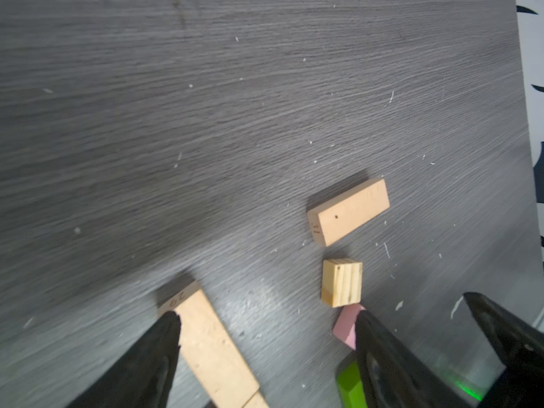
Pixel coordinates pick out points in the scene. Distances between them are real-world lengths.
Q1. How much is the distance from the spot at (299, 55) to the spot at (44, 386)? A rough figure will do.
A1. approx 24 centimetres

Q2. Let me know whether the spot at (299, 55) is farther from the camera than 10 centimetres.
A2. Yes

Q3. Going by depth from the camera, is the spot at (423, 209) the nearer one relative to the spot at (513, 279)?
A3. Yes

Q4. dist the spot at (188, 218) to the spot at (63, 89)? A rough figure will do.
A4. It comes to 8 centimetres.

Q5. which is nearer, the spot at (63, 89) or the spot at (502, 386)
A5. It's the spot at (63, 89).

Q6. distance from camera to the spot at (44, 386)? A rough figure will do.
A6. Close to 11 centimetres.

